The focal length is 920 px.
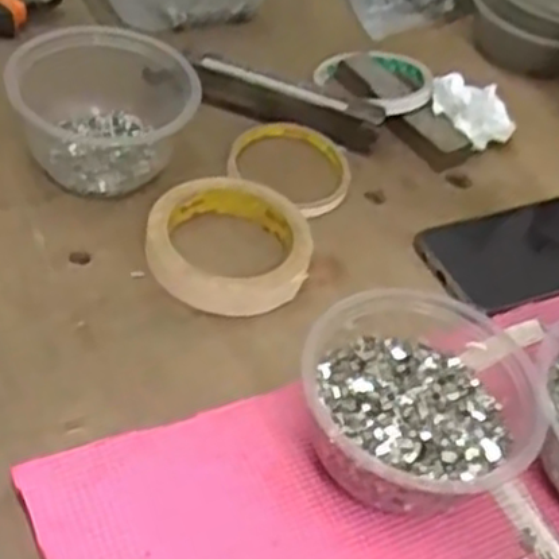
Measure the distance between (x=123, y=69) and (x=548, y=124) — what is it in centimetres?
33.2

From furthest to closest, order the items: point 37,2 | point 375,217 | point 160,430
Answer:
1. point 37,2
2. point 375,217
3. point 160,430

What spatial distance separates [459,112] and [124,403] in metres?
0.337

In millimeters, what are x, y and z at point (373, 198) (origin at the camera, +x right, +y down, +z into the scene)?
(63, -54, 637)

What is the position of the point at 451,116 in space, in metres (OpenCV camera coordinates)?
(0.121, -0.114, 0.671)

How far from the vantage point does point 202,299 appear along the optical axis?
53.0 cm

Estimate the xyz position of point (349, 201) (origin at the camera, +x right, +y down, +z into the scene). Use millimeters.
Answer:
(46, -52, 627)

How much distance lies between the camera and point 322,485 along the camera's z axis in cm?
45.7

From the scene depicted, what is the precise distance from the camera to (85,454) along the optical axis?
44.3cm

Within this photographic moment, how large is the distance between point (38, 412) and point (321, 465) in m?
0.146

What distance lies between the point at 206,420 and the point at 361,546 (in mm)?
101

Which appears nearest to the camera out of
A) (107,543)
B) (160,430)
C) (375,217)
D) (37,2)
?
(107,543)

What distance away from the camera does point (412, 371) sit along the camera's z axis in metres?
0.466

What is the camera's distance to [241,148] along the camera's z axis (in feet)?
2.089

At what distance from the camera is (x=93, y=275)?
0.541 meters

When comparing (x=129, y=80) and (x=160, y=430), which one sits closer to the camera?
(x=160, y=430)

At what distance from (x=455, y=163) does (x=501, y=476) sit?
307 mm

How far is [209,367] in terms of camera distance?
50.4 centimetres

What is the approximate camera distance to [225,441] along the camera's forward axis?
467 millimetres

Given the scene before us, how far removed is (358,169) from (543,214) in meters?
0.201

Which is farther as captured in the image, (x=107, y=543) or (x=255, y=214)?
(x=255, y=214)

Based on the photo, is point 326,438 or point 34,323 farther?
point 34,323

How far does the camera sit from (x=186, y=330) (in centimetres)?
52.2
